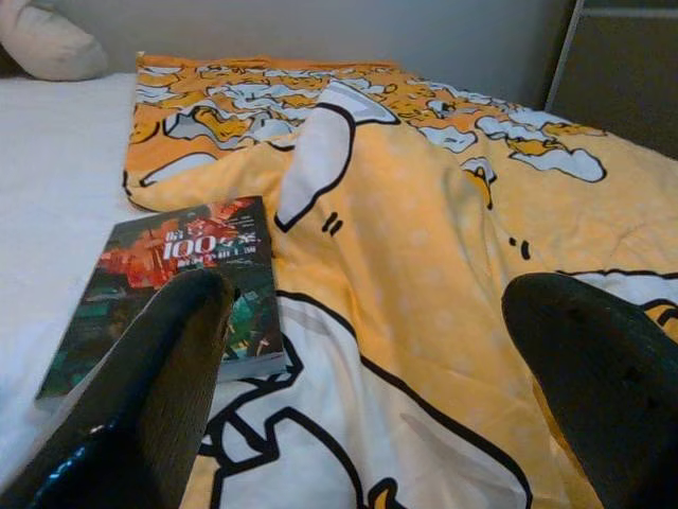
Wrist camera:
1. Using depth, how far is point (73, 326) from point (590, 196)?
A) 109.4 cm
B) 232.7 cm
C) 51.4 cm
C)
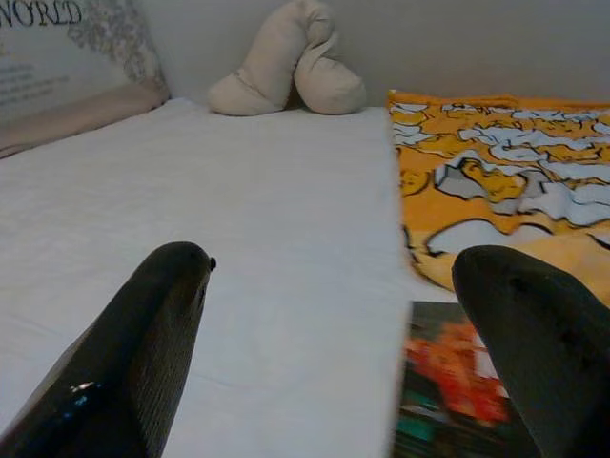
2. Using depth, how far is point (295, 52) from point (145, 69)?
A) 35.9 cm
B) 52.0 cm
B)
